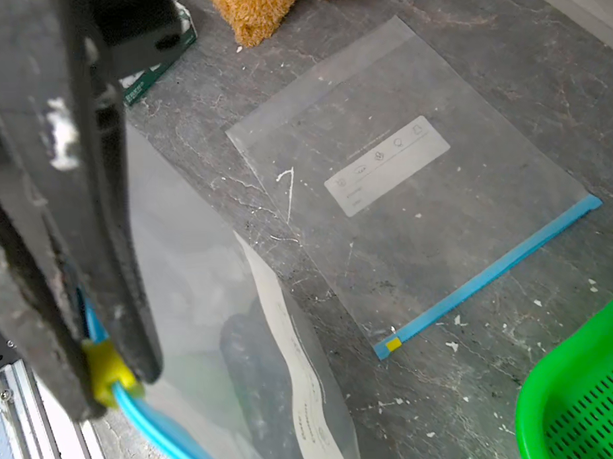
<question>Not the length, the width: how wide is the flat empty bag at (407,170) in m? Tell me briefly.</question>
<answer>I'd estimate 0.264 m.</answer>
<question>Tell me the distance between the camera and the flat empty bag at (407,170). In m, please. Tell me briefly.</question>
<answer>I'd estimate 0.501 m.</answer>
